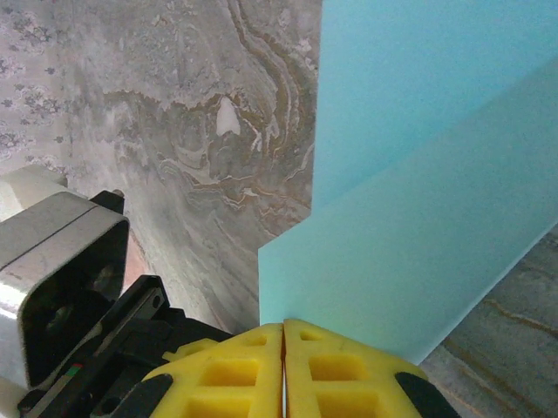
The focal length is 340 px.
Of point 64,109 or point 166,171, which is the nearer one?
point 166,171

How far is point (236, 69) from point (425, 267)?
113mm

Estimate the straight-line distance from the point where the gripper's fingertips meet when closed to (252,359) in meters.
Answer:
0.024

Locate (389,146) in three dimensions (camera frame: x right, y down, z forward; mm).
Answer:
(29, -17, 90)

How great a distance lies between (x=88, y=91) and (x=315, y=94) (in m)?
0.387

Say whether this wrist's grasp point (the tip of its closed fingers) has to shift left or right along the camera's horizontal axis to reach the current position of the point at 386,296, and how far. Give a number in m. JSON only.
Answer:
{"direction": "right", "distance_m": 0.025}

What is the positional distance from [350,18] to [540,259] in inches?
3.04

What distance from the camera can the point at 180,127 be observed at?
0.201m

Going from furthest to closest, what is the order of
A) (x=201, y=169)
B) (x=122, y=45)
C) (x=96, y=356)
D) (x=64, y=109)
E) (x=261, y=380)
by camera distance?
(x=64, y=109) → (x=122, y=45) → (x=201, y=169) → (x=96, y=356) → (x=261, y=380)

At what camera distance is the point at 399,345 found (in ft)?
0.266

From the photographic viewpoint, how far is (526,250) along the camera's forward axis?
7.0cm

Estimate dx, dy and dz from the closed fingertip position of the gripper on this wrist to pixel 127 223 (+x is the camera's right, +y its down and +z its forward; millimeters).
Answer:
(-51, -31, 17)

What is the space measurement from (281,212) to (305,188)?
18 mm

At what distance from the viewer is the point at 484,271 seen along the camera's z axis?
7.6cm

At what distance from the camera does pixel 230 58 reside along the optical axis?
0.492ft

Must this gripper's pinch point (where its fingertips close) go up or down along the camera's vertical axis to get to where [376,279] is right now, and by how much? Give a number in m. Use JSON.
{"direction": "up", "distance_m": 0.018}

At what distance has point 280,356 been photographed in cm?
7.2

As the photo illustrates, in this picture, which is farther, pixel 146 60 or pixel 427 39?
pixel 146 60

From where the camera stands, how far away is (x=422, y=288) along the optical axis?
8.3cm

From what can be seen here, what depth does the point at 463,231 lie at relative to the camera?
0.250ft

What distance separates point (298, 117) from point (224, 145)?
5.5cm

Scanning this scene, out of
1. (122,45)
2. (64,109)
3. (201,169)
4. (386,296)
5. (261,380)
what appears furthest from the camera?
(64,109)

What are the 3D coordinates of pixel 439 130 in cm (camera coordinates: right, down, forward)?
(3.7, -1.8, 7.8)

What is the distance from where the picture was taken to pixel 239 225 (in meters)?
0.163

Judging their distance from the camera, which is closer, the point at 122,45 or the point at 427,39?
the point at 427,39

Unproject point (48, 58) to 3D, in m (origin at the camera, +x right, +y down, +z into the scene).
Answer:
(-0.396, -0.258, 0.576)
